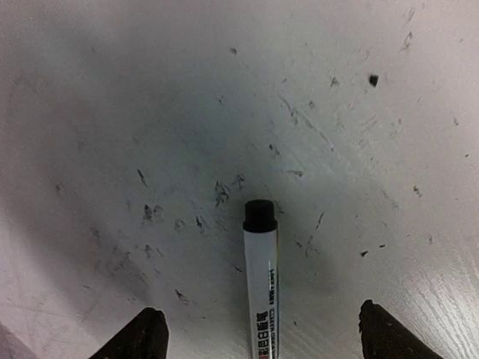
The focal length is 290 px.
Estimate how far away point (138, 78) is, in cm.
8.6
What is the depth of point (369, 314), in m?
0.102
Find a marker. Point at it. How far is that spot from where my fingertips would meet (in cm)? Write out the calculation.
Where the fingertips would meet: at (267, 323), depth ≈ 9.4 cm
Marker: at (260, 223), depth ≈ 9.0 cm
Forward = object depth − fingertip depth = 9.0 − 9.4 = -0.4 cm
Right of the fingertips ≈ -0.3 cm
Down from the fingertips ≈ -3.7 cm
Distance = √(forward² + right² + down²) = √((-0.4)² + (-0.3)² + (-3.7)²) = 3.7 cm
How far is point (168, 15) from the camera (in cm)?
8.2
